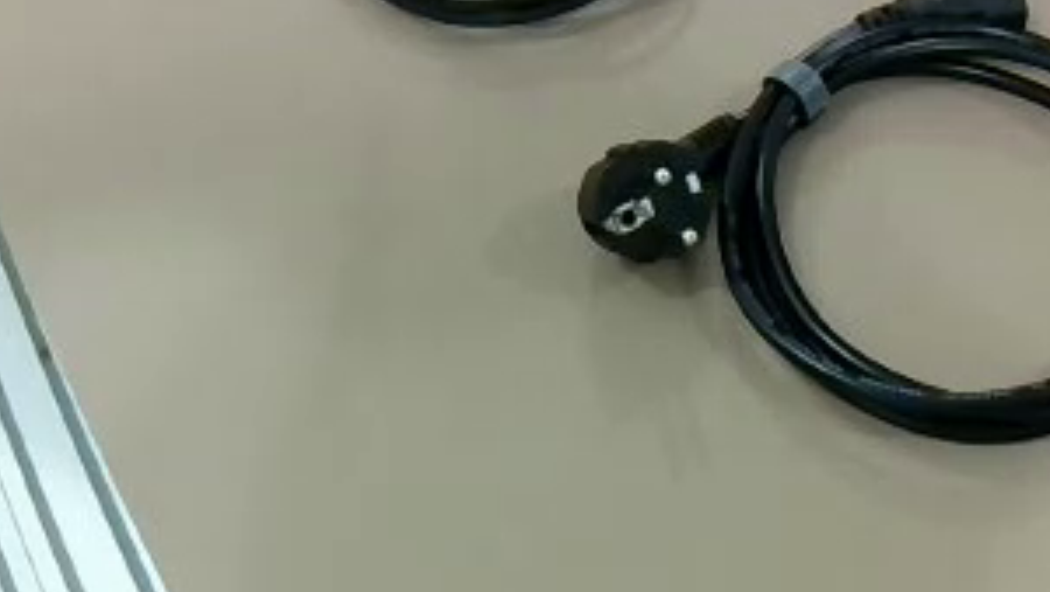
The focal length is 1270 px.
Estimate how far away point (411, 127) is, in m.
0.427
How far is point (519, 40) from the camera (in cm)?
43.8
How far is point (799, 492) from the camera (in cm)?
35.7
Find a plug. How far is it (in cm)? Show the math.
Position in the image: (645, 197)
Edge pixels: (584, 220), (715, 182)
Size in the image = sqrt((715 - 584)^2 + (220 - 182)^2) = 136 px
Actual size: about 4.2 cm
Depth = focal length * actual size / size in the image = 1270 * 4.2 / 136 = 39.2 cm
